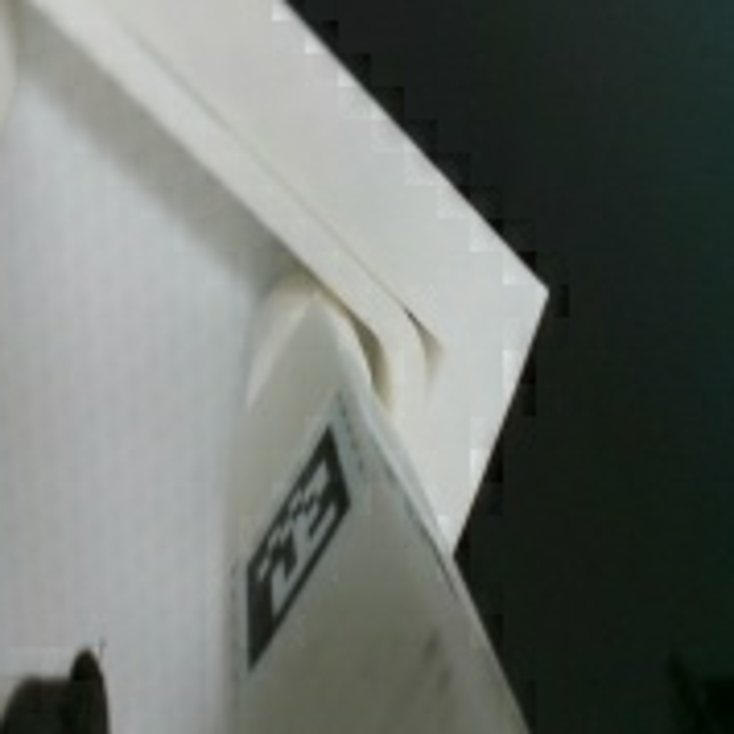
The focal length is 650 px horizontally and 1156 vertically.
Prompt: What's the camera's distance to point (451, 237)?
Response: roughly 164 mm

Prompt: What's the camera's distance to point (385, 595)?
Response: roughly 76 mm

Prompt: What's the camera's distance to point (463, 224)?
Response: roughly 164 mm

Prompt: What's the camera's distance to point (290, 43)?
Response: roughly 150 mm

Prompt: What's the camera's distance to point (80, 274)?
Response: roughly 178 mm

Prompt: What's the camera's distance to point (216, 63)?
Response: roughly 148 mm

